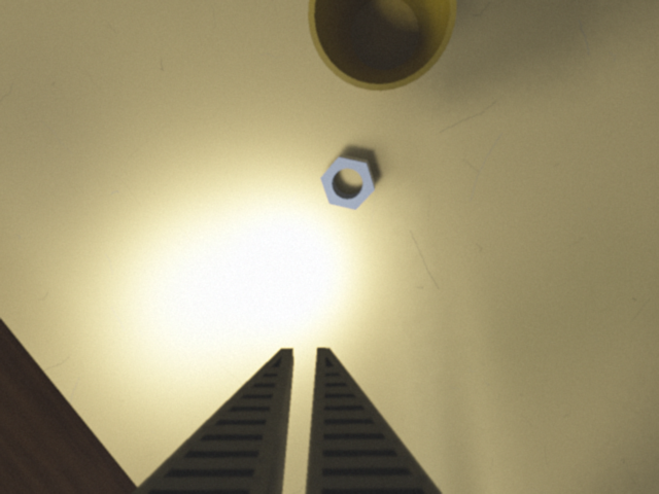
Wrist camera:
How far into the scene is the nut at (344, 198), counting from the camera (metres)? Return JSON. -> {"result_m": 0.336}
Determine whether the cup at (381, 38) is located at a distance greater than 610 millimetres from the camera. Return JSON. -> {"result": false}
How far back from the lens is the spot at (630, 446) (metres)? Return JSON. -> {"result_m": 0.378}
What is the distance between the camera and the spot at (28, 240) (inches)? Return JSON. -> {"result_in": 15.4}
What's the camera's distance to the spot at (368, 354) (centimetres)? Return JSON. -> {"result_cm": 38.3}
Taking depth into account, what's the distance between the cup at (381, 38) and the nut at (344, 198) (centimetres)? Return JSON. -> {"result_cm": 10.3}
